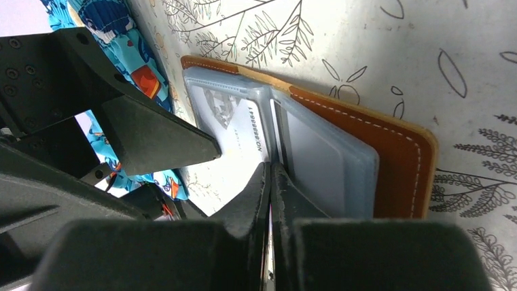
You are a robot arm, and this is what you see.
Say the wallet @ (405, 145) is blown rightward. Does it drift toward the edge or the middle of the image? The edge.
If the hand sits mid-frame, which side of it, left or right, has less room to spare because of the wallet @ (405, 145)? Right.
